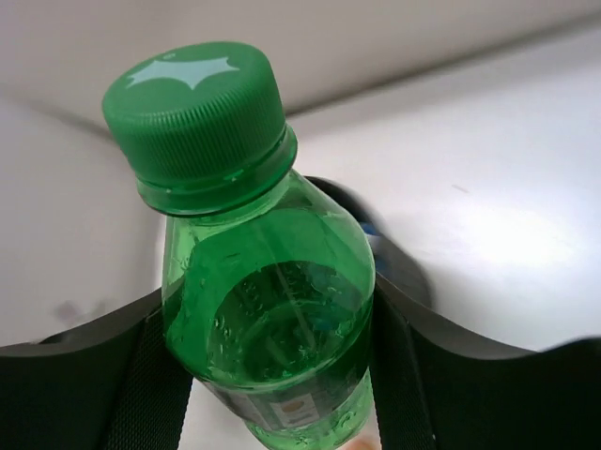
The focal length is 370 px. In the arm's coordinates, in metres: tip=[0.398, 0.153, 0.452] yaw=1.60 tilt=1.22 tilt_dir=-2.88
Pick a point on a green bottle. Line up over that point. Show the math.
Green bottle: pixel (269, 274)
Spot straight below the gripper: (472, 313)
Error right in the image ≈ 0.037 m (measured in the arm's xy plane; from this camera angle, the point appears left of the landing spot)
Error up in the image ≈ -0.011 m (measured in the arm's xy plane; from this camera angle, the point appears above the landing spot)
Image right, in the arm's axes = (cos(yaw), sin(yaw)) = (cos(1.60), sin(1.60)) = (-0.029, 1.000)
Image up, in the arm's axes = (-sin(yaw), cos(yaw)) = (-1.000, -0.029)
Move = error right × image right + error up × image up = 0.037 × (-0.029, 1.000) + (-0.011) × (-1.000, -0.029) = (0.010, 0.037) m
Goal = tip + move = (0.398, 0.153) + (0.010, 0.037) = (0.408, 0.190) m
Length of the move = √(0.010² + 0.037²) = 0.038 m
Already lined up (within 0.02 m)? 0.038 ≥ 0.02, so no
